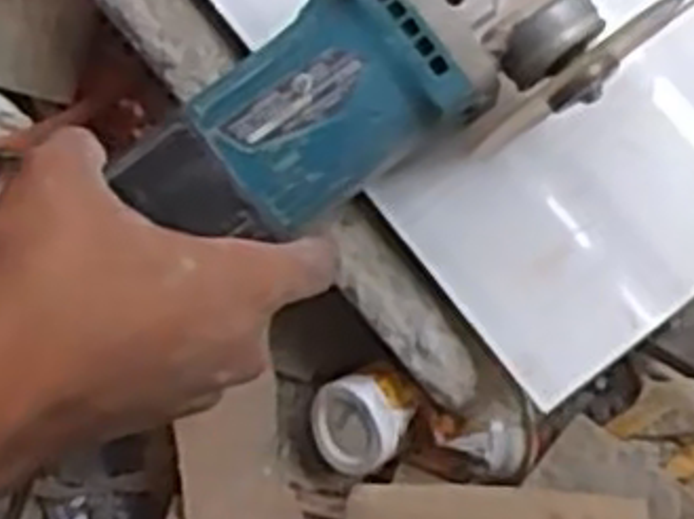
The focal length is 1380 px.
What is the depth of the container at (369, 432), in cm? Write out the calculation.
Edge pixels: (363, 370), (363, 481)
True size ≈ 4.8 cm
Size in pixels = 481 - 370 = 111 px
Distance = focal length × true size / size in pixels = 1380 × 4.8 / 111 = 59.7 cm
